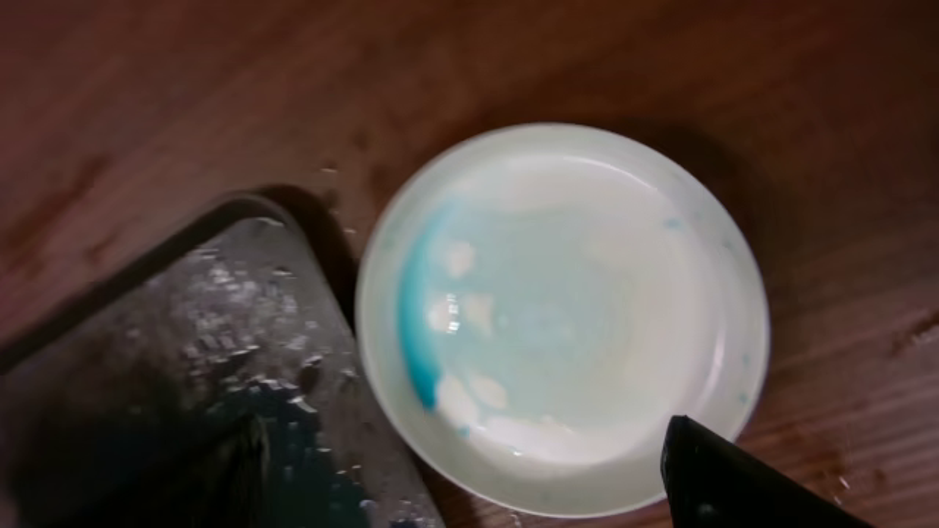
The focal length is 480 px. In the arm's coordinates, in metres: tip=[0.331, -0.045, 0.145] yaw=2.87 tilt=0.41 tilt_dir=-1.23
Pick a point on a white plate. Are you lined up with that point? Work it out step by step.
White plate: at (565, 317)
Where the gripper would land: (539, 302)
Error right in the image ≈ 0.014 m
Error up in the image ≈ -0.008 m
Image right, in the arm's axes = (cos(yaw), sin(yaw)) = (cos(2.87), sin(2.87)) = (-0.963, 0.268)
Image up, in the arm's axes = (-sin(yaw), cos(yaw)) = (-0.268, -0.963)
Move = error right × image right + error up × image up = 0.014 × (-0.963, 0.268) + (-0.008) × (-0.268, -0.963) = (-0.011, 0.011) m
Goal = tip + move = (0.331, -0.045) + (-0.011, 0.011) = (0.320, -0.034) m
Length of the move = √((-0.011)² + 0.011²) = 0.016 m
Lined up (within 0.02 m)? 0.016 < 0.02, so yes
